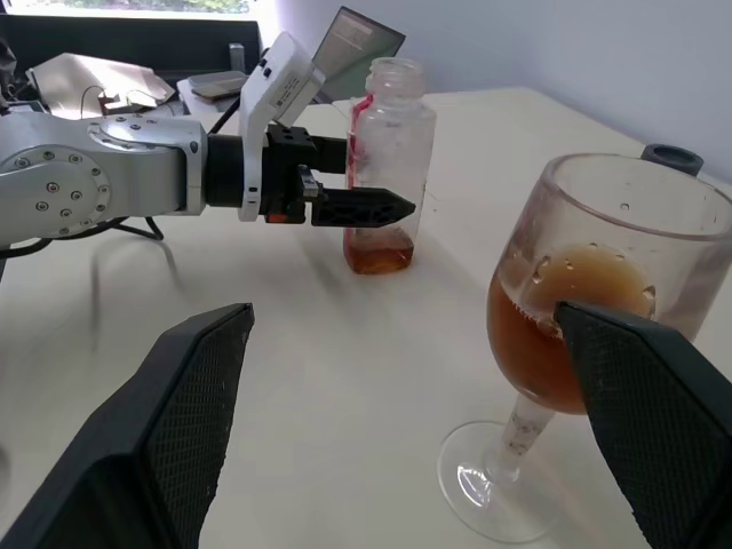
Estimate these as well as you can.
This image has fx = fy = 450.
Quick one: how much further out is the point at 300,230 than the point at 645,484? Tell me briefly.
By about 34.8 cm.
